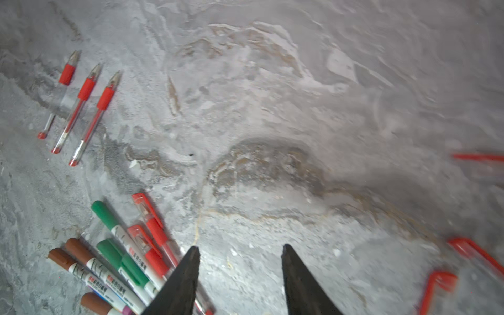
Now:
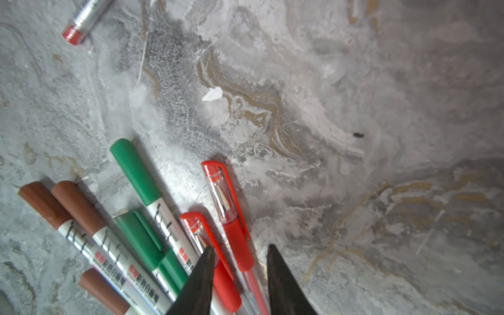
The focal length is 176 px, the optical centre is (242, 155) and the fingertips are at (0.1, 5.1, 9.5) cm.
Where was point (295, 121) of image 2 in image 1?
[167, 160]
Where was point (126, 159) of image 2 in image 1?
[99, 210]
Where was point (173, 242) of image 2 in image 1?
[126, 246]
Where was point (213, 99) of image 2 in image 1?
[133, 165]
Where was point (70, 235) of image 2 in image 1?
[75, 271]
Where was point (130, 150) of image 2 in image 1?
[101, 205]
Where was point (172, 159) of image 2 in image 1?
[122, 202]
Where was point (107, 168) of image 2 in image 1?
[93, 221]
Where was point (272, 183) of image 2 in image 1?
[166, 193]
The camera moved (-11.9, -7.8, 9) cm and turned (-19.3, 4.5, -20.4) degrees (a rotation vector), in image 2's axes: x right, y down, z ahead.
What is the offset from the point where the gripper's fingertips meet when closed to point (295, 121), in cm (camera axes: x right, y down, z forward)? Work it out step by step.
Same point in image 1: (167, 160)
Lens distortion: small
Without the rotation = (167, 160) rotated by (19.3, -4.5, 20.4) degrees = (158, 66)
Parallax in x = 158 − 295 = -137 px
Pixels from centre = 158 − 242 = -84 px
Depth = (focal length × move right − pixels from centre × move ahead) / parallax = (176 × (-11.9) − (-84) × 9) / (-137) = (-2094.4 − (-756)) / (-137) = -1338.4 / (-137) = 9.8 cm
Right of the camera ≈ 3.0 cm
Down from the camera ≈ -1.7 cm
From the fingertips = (right, down, depth) − fingertips = (3.0, -1.7, 9.8) − (0.1, 5.1, 9.5) = (2.9, -6.8, 0.3) cm
Between the fingers? no
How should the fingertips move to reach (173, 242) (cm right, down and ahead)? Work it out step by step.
Same point in image 1: (126, 246)
Lens distortion: small
Without the rotation = (126, 246) rotated by (19.3, -4.5, 20.4) degrees = (100, 138)
Parallax in y = 138 − 242 = -104 px
Pixels from centre = 138 − 155 = -17 px
Depth = (focal length × move down − pixels from centre × move ahead) / parallax = (176 × (-7.8) − (-17) × 9) / (-104) = (-1372.8 − (-153)) / (-104) = -1219.8 / (-104) = 11.7 cm
Right of the camera ≈ -4.5 cm
Down from the camera ≈ 5.4 cm
From the fingertips = (right, down, depth) − fingertips = (-4.5, 5.4, 11.7) − (0.1, 5.1, 9.5) = (-4.6, 0.3, 2.2) cm
Between the fingers? no
